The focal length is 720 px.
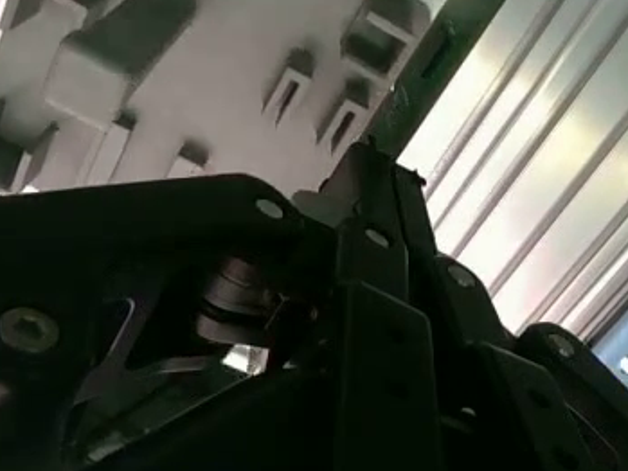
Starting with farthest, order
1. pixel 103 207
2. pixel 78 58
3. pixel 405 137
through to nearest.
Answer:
pixel 78 58, pixel 405 137, pixel 103 207

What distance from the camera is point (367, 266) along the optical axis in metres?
0.114

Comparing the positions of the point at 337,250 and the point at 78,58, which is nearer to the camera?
the point at 337,250

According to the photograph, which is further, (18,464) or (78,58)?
(78,58)

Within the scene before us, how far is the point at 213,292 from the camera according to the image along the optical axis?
0.370 feet

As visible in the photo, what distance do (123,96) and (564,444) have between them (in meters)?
0.231

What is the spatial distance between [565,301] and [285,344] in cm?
41.7

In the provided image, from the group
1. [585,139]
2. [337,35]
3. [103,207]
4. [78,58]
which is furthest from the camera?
[585,139]

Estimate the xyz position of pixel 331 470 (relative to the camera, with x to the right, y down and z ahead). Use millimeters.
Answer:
(2, 23, 71)

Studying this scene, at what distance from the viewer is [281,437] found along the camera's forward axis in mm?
79

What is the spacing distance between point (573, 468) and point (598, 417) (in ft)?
0.098

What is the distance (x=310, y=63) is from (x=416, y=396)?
0.341 meters

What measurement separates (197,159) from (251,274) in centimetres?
33.7

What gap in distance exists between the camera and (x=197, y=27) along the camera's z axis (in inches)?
15.67

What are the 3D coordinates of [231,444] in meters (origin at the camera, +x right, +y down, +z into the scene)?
(-0.009, 0.022, 0.075)

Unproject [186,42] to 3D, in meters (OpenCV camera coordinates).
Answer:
(-0.072, -0.109, 0.402)

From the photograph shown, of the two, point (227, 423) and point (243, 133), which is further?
point (243, 133)

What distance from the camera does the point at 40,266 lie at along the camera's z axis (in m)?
0.083

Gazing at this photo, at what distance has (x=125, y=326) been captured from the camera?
3.88 inches

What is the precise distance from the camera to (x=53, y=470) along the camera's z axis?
2.85 inches

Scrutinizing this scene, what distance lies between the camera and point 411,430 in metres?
0.079

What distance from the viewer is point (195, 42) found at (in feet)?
1.319

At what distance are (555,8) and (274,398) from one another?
36.6 centimetres
